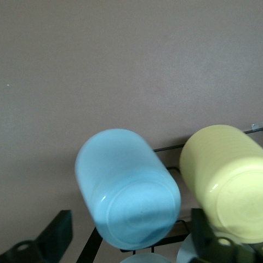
Input: For a two-finger grasp, how wide is the light blue cup at (127, 192) (millimeters)?
Output: 59 millimeters.
Input: Estimate the camera's range to the yellow cup at (239, 183). Use millimeters.
Output: 128 millimeters.
